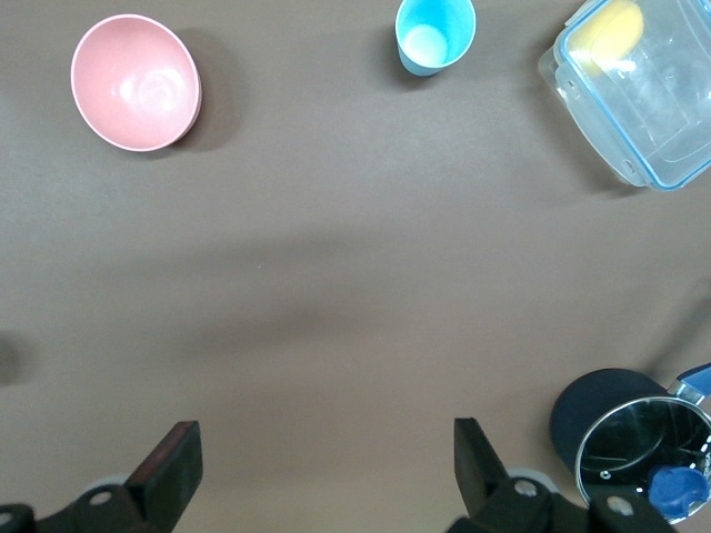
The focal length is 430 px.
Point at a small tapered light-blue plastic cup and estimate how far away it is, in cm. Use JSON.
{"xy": [436, 30], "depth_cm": 48.2}
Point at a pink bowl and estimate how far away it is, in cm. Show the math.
Position in the image: (137, 91)
Opposite edges: (79, 110), (189, 55)
Apparent span = √((189 − 79)² + (110 − 55)²) = 123 px
Real span ≈ 13.4 cm
Depth = focal length × real span / apparent span = 430 × 13.4 / 123 = 46.8 cm
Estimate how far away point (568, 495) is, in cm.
60.3
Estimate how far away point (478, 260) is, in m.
0.54
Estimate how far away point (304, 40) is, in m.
0.49
